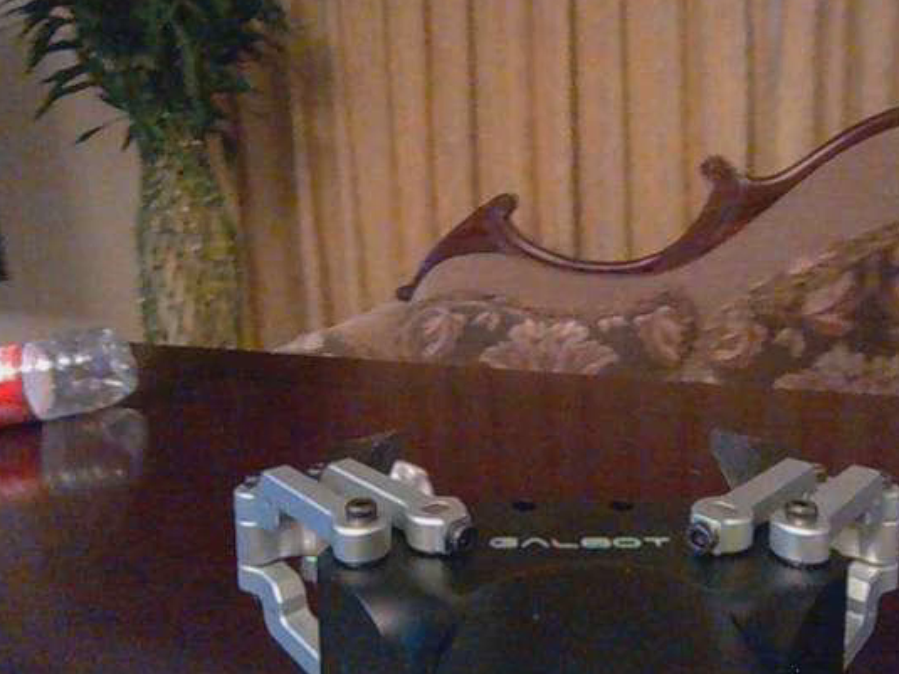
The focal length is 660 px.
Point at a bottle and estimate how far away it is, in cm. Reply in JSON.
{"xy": [71, 372], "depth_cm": 49.2}
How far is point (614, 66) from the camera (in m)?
2.127
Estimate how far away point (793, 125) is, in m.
1.976
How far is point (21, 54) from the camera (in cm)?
229.9
